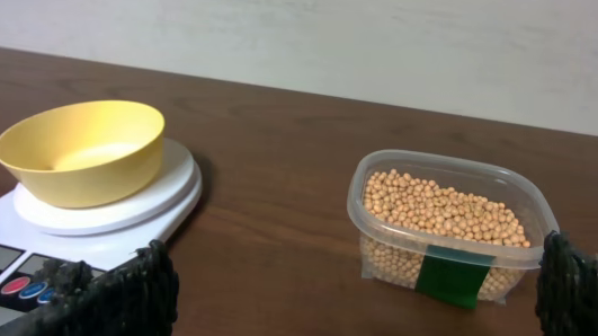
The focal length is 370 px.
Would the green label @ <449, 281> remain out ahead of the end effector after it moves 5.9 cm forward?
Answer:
Yes.
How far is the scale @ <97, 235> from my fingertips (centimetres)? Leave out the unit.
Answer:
28
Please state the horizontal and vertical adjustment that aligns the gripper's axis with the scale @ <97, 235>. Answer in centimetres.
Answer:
left by 20, then down by 11
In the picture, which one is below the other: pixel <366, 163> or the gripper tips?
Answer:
The gripper tips.
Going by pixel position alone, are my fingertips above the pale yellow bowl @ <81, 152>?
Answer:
No.
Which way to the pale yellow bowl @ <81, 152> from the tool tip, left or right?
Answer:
left
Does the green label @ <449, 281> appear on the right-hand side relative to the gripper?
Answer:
Yes.
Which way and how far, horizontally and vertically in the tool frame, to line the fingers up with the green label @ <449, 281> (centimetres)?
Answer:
right by 7, then down by 13
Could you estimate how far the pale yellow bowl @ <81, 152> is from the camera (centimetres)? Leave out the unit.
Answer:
34
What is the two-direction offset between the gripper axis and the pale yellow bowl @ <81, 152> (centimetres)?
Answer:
left by 25, then down by 7
